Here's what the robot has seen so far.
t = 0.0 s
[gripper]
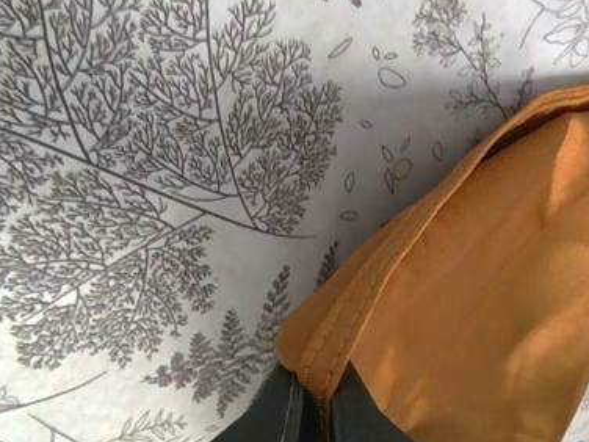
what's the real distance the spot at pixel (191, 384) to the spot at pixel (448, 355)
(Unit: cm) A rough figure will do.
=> 11 centimeters.
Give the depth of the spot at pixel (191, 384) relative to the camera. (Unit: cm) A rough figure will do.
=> 21 centimeters.
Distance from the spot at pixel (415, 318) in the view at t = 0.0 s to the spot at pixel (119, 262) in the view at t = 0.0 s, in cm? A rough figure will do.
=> 11 centimeters.
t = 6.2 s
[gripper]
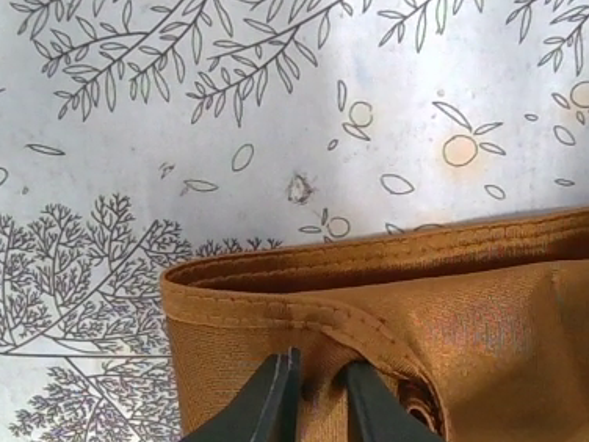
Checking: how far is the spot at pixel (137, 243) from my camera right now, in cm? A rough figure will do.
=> 17 centimeters.
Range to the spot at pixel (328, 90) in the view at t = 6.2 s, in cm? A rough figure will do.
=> 16 centimeters.
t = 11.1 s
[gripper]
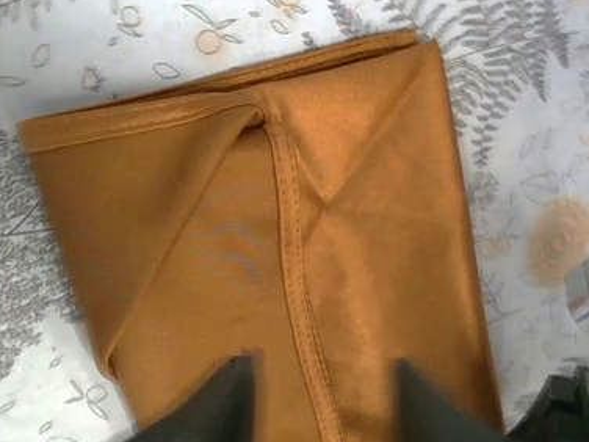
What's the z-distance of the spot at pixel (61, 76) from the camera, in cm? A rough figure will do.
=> 22 centimeters.
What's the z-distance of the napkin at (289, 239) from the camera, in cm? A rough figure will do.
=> 25 centimeters.
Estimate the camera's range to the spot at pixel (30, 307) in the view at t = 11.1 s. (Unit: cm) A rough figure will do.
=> 22 centimeters.
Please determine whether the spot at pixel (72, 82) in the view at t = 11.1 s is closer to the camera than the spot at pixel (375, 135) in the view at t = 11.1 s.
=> Yes.
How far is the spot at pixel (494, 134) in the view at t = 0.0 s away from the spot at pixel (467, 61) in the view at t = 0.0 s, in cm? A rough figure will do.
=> 3 centimeters.
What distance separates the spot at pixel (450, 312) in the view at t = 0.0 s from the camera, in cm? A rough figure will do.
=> 25 centimeters.
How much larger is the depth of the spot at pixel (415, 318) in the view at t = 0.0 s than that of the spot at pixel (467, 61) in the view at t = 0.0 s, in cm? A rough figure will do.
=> 4 centimeters.
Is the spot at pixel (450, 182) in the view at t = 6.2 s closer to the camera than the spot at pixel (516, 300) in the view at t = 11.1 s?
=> Yes.
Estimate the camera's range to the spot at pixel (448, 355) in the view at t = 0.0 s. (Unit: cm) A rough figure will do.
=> 26 centimeters.
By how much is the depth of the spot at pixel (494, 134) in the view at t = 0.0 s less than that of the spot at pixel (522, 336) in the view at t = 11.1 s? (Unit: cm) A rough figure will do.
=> 12 centimeters.
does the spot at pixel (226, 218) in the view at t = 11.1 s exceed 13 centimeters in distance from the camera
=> Yes.
